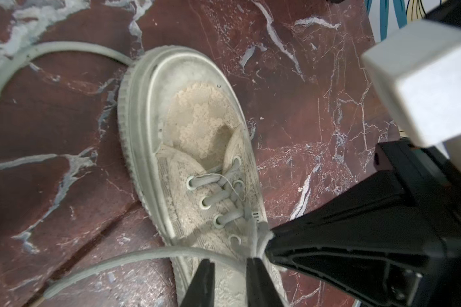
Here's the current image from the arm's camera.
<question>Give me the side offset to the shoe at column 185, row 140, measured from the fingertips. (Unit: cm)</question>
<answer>3.2 centimeters to the left</answer>
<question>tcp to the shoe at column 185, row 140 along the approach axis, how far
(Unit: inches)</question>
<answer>3.3 inches</answer>
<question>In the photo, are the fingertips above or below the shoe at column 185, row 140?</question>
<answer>below</answer>
